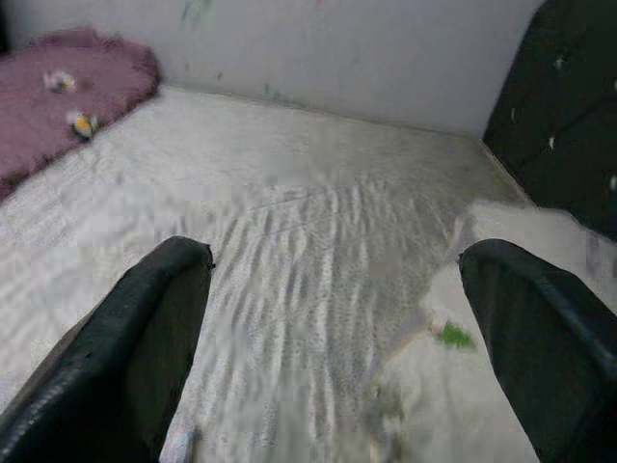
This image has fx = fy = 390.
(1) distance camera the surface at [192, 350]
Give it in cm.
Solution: The surface at [192, 350] appears at a camera distance of 9.3 cm.
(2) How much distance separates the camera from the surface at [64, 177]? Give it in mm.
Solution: From the viewpoint of this photo, the surface at [64, 177] is 853 mm away.
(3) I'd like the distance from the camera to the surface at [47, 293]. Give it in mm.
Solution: The camera sees the surface at [47, 293] at a depth of 588 mm.
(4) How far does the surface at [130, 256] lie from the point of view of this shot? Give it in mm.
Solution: In camera coordinates, the surface at [130, 256] has a depth of 679 mm.
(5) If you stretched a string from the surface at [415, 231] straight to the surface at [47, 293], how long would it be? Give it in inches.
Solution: Going straight from the surface at [415, 231] to the surface at [47, 293] covers 27.5 in.
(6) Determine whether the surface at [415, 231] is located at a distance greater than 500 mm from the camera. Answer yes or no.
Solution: Yes.
